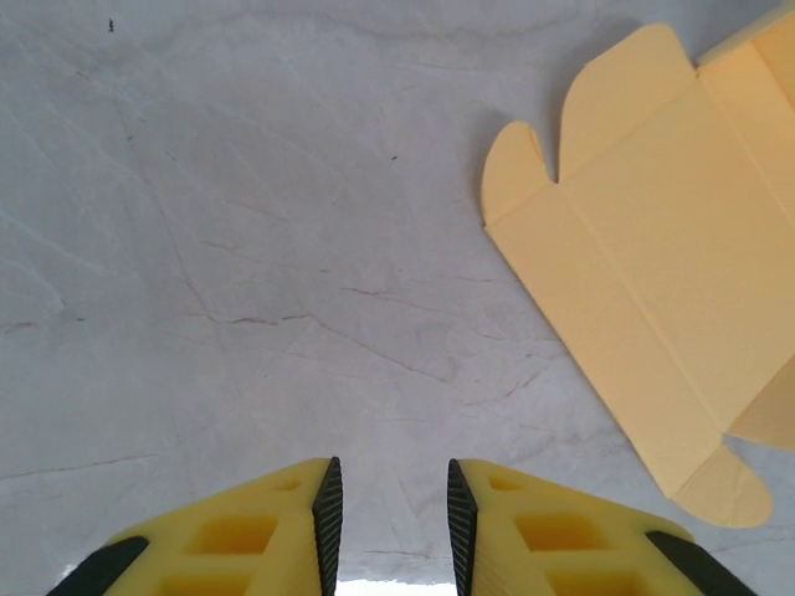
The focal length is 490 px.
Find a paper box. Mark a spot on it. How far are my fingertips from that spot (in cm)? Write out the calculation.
Where the fingertips would meet: at (394, 484), depth ≈ 9.3 cm
Paper box: at (655, 253), depth ≈ 22.3 cm
Forward = object depth - fingertip depth = 22.3 - 9.3 = 13.0 cm
Right of the fingertips ≈ 12.1 cm
Down from the fingertips ≈ -5.6 cm
Distance = sqrt(forward^2 + right^2 + down^2) = sqrt(13.0^2 + 12.1^2 + (-5.6)^2) = 18.6 cm
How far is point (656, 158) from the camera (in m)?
0.23
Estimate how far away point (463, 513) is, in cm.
7.7
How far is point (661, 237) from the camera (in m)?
0.22
